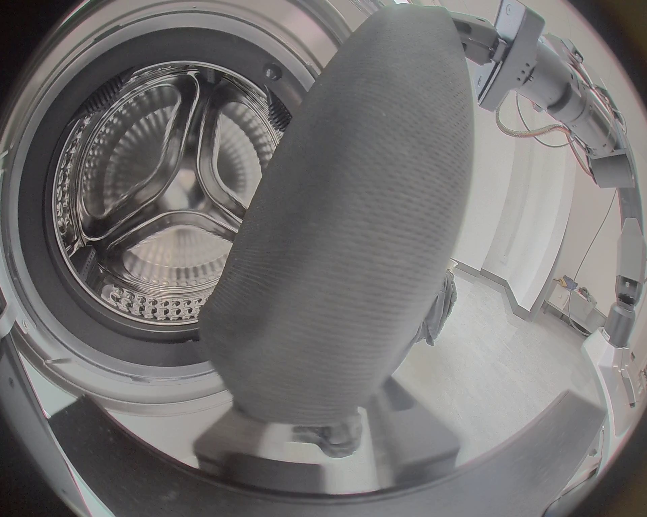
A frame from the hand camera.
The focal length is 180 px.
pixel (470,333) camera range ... 789 mm.
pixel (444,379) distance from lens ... 501 mm.
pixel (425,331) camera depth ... 443 mm.
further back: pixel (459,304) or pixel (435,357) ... Pixel (459,304).
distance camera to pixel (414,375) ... 521 mm.
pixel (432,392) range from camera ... 448 mm.
